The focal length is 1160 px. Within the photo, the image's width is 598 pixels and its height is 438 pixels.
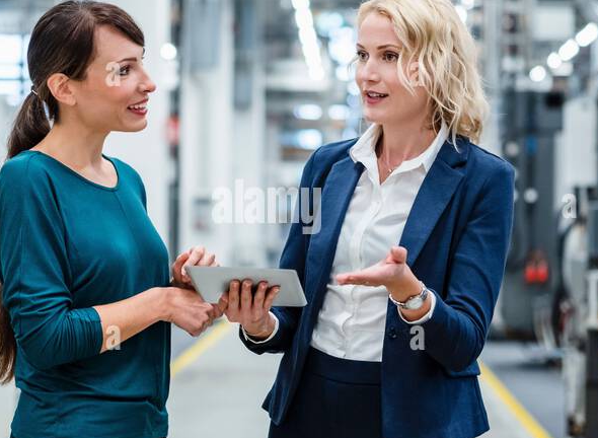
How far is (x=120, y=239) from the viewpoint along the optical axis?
202 centimetres

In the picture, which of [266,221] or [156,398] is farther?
[266,221]

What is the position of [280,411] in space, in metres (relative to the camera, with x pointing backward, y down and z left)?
(-2.01, 0.33, 0.03)

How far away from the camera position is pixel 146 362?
2.04m

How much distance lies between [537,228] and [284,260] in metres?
9.89

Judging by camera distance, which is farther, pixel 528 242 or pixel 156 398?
pixel 528 242

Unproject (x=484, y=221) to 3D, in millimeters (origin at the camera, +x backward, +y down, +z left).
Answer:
(-1979, 5, -316)

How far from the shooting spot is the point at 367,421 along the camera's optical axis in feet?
6.38

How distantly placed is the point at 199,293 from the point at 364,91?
17.8 inches

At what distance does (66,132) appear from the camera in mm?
2038

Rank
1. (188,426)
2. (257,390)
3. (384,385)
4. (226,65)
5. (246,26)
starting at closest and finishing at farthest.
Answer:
(384,385) → (188,426) → (257,390) → (226,65) → (246,26)

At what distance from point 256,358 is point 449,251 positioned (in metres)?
10.1

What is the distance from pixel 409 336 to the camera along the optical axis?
1.93 metres

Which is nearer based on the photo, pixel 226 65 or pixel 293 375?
pixel 293 375

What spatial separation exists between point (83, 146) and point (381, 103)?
530mm

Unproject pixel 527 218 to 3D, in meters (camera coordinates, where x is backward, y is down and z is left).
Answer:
(-11.57, 0.00, -2.27)

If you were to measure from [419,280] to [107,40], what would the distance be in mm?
692

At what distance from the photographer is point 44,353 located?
1.86 m

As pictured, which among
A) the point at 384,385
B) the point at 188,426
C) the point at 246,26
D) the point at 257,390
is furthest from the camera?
the point at 246,26

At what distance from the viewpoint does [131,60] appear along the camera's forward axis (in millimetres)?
2055

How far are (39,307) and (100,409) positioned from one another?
0.22 m

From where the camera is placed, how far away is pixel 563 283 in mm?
9082

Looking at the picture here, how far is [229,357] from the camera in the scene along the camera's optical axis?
12.1m
